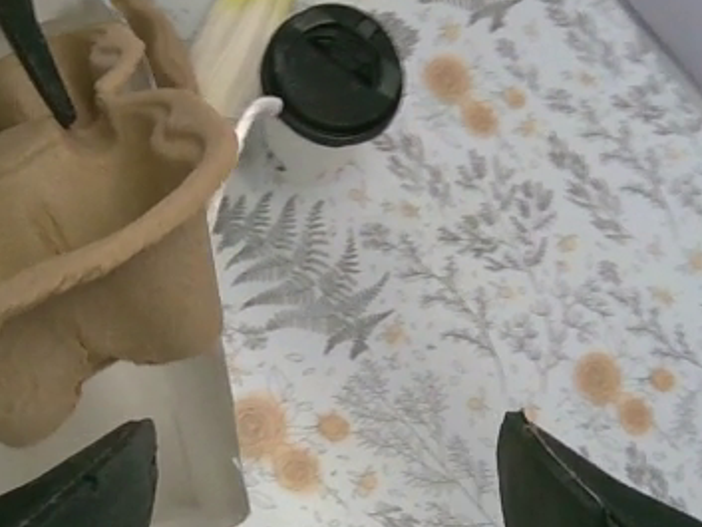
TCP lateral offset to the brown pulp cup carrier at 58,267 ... 5.0 cm to the left.
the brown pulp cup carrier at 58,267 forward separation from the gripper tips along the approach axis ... 2.1 cm.
